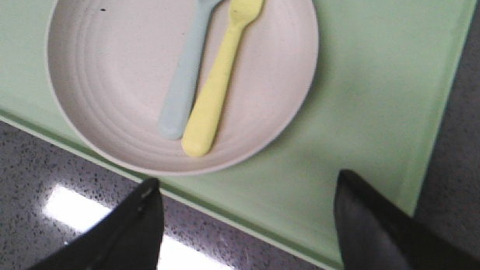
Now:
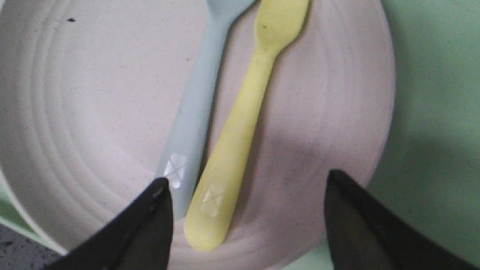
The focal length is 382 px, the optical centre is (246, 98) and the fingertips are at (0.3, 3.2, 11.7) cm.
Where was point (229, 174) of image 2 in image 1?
[212, 106]
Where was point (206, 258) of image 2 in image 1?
[196, 161]
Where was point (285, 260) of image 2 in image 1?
[250, 154]
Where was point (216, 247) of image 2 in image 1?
[203, 155]
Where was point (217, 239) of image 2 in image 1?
[204, 150]
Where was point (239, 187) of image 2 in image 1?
[219, 114]
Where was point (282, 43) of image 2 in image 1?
[246, 21]
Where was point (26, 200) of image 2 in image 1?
[74, 121]
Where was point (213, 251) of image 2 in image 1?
[201, 157]
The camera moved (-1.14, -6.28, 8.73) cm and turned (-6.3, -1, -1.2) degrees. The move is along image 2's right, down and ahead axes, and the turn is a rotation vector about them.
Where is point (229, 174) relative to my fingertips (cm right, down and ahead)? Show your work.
Match in image 1: (212, 106)
Lens distortion: small
Without the rotation = (212, 106) rotated by (6.3, 1, 1.2) degrees = (219, 63)
Shift in y = 63 − 174 = -111 px
Pixels from centre = 63 − 98 = -35 px
Depth = (focal length × move down − pixels from centre × move ahead) ÷ shift = (382 × (-6.28) − (-35) × 8.73) ÷ (-111) = (-2398.96 − (-305.55)) ÷ (-111) = -2093.41 ÷ (-111) = 18.9 cm
Right of the camera = (x − centre x) × depth ÷ focal length = (229 − 246) × 18.9 ÷ 382 = -0.8 cm
Down from the camera = (y − centre y) × depth ÷ focal length = (174 − 98) × 18.9 ÷ 382 = 3.8 cm
From the fingertips = (right, down, depth) − fingertips = (-0.8, 3.8, 18.9) − (0.3, 3.2, 11.7) = (-1.1, 0.6, 7.2) cm
Would closing now pinch that exact spot? no
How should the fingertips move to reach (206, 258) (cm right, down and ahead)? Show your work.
Match in image 1: (196, 161)
Lens distortion: small
Without the rotation = (196, 161) rotated by (6.3, 1, 1.2) degrees = (202, 117)
Shift in y = 117 − 258 = -141 px
Pixels from centre = 117 − 98 = 19 px
Depth = (focal length × move down − pixels from centre × move ahead) ÷ shift = (382 × (-6.28) − 19 × 8.73) ÷ (-141) = (-2398.96 − 165.87) ÷ (-141) = -2564.83 ÷ (-141) = 18.2 cm
Right of the camera = (x − centre x) × depth ÷ focal length = (206 − 246) × 18.2 ÷ 382 = -1.9 cm
Down from the camera = (y − centre y) × depth ÷ focal length = (258 − 98) × 18.2 ÷ 382 = 7.6 cm
From the fingertips = (right, down, depth) − fingertips = (-1.9, 7.6, 18.2) − (0.3, 3.2, 11.7) = (-2.2, 4.4, 6.5) cm
Would closing now pinch that exact spot? no
